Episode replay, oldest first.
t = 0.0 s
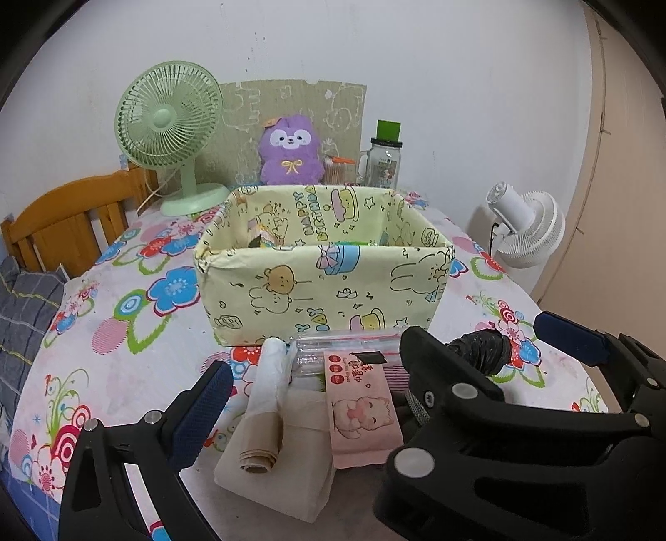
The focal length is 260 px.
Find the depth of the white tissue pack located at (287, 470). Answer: Roughly 11.2 cm.
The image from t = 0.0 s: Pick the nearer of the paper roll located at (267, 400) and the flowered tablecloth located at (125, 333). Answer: The paper roll.
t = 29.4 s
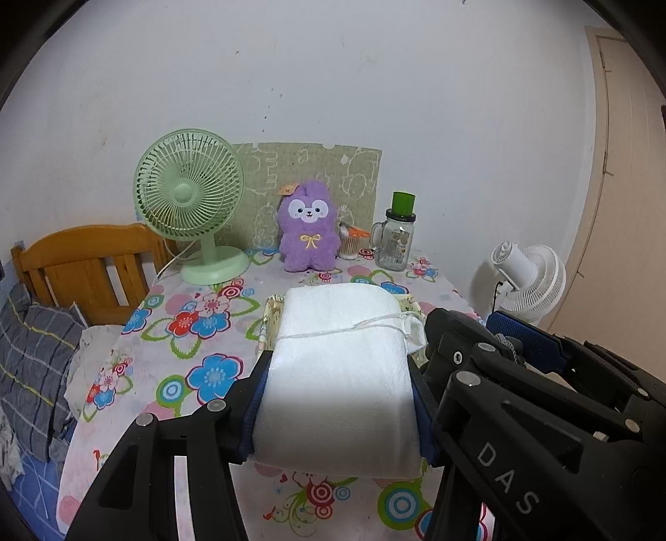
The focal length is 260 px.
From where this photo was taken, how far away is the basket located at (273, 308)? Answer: Roughly 30.3 cm.
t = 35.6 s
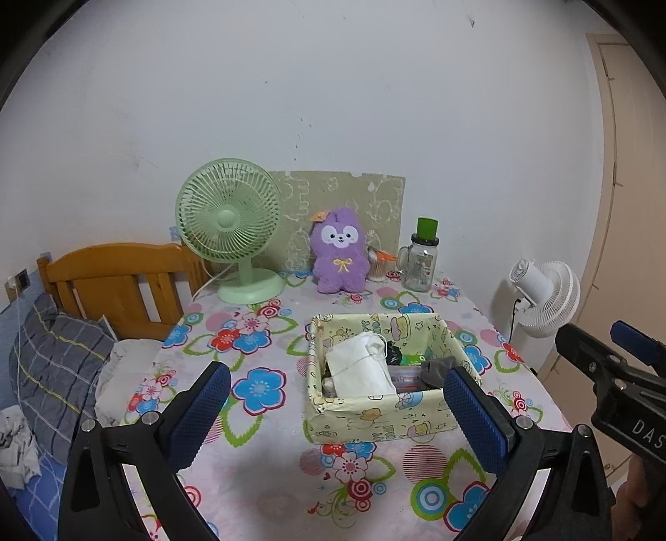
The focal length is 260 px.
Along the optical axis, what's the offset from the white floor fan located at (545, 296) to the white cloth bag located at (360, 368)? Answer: Roughly -36.2 cm.
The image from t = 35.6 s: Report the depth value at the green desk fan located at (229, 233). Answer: Roughly 44.0 cm.
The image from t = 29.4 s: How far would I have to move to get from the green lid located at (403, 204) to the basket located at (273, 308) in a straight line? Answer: Roughly 38.6 cm.
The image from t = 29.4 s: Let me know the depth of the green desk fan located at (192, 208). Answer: Roughly 37.4 cm.
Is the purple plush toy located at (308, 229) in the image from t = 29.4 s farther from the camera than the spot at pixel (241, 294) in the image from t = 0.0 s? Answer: Yep.
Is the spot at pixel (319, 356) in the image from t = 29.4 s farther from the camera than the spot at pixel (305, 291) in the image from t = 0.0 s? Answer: Nope.
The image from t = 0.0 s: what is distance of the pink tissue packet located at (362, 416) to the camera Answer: Roughly 13.1 cm.
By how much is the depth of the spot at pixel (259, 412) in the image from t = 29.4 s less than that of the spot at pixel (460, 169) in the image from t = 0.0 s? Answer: 58.8 cm.
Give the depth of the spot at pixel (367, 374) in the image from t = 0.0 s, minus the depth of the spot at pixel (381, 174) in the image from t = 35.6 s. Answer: -46.8 cm.
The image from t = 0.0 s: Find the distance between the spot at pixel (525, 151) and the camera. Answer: Roughly 63.9 cm.
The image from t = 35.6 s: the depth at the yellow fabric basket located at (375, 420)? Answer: Roughly 24.2 cm.
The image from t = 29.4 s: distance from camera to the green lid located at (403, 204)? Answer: Roughly 53.2 cm.
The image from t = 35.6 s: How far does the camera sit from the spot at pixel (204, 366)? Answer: Roughly 37.8 cm.
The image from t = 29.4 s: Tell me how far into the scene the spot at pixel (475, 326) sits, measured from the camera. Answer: Roughly 10.3 cm.
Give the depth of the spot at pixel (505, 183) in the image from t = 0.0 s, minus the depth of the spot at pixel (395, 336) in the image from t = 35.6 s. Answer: 20.1 cm.
